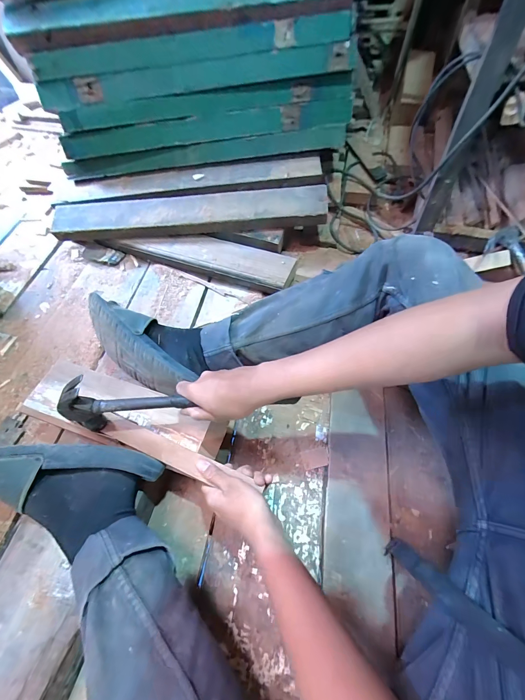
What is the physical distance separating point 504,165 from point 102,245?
1.233 metres

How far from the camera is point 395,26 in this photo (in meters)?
1.135

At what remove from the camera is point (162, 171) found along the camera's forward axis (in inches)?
34.21

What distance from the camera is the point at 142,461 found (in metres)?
0.410

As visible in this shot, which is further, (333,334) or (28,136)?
(28,136)

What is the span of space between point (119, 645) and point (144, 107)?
1.052m

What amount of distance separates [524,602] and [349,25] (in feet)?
3.948

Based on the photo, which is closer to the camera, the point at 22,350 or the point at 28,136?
the point at 22,350

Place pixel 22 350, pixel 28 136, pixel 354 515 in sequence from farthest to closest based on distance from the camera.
pixel 28 136 → pixel 22 350 → pixel 354 515

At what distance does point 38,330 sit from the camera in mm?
763

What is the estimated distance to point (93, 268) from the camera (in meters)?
0.877

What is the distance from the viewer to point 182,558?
1.547 feet

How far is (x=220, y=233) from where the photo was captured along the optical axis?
2.655 feet

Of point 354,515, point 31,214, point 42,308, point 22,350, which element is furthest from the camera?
point 31,214

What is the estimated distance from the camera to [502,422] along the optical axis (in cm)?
34.9

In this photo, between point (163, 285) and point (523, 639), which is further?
point (163, 285)

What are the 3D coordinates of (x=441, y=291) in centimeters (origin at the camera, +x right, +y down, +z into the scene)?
(25.1, -8.2, 42.0)

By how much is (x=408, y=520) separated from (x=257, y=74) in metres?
1.038

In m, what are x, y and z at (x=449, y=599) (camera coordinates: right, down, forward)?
(0.192, 0.256, 0.308)

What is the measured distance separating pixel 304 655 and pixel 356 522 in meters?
0.285

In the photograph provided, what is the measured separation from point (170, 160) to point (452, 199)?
80.4 cm

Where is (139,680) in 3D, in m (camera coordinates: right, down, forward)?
(-0.115, 0.310, 0.281)

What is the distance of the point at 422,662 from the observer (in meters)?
0.283
